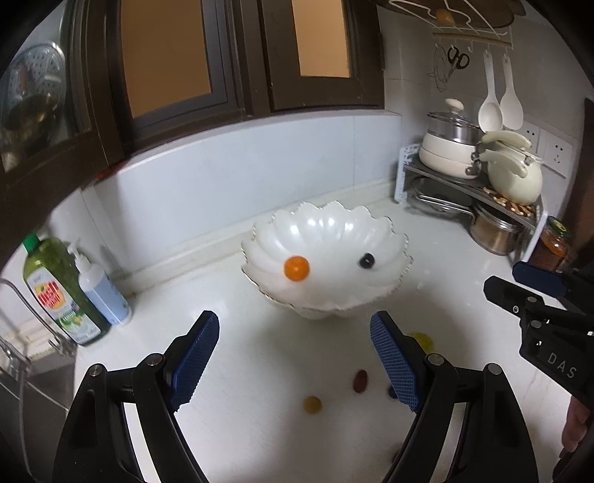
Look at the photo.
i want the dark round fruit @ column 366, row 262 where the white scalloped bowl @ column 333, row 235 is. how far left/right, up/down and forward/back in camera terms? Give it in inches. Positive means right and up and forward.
-1.8, +2.1, +3.2

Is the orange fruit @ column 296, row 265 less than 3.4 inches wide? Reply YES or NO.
YES

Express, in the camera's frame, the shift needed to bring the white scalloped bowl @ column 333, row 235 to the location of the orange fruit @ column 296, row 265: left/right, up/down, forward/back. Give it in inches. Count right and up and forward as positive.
-3.1, -2.3, -3.7

